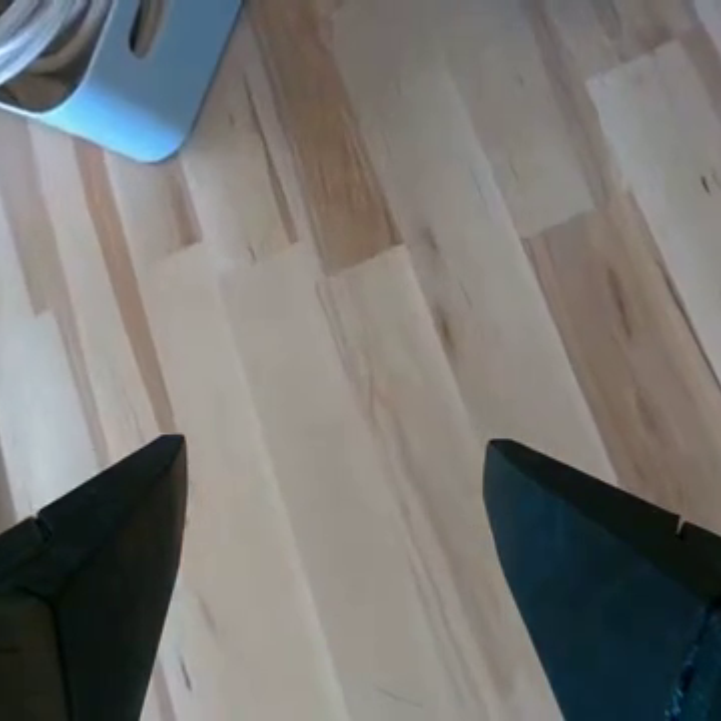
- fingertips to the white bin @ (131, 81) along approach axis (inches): 8.1
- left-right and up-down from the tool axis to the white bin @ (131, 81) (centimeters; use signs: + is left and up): +7.7, +7.6
